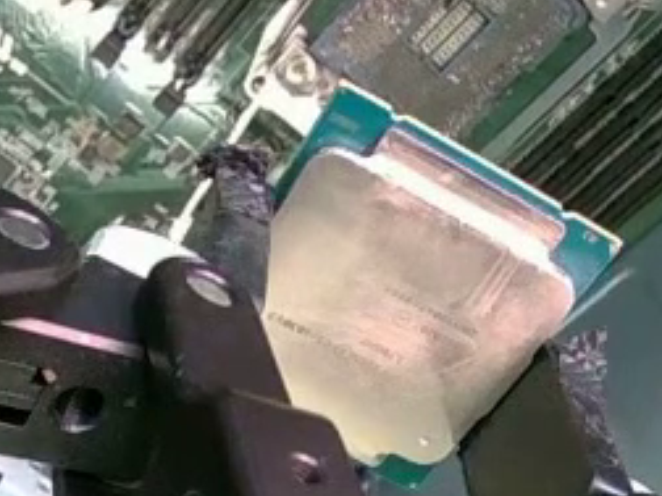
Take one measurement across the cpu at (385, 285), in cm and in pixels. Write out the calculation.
Real size ≈ 4.2 cm
Edges: (273, 215), (520, 369)
Size in pixels = √((520 - 273)² + (369 - 215)²) = 291 px
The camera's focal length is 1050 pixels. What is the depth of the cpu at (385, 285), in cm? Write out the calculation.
Distance from the camera = focal length × real size / size in pixels = 1050 × 4.2 / 291 = 15.2 cm
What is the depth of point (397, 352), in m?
0.148
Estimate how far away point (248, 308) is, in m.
0.112
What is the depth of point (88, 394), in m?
0.107
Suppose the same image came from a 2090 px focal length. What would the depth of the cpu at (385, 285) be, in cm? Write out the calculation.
Distance from the camera = focal length × real size / size in pixels = 2090 × 4.2 / 291 = 30.2 cm
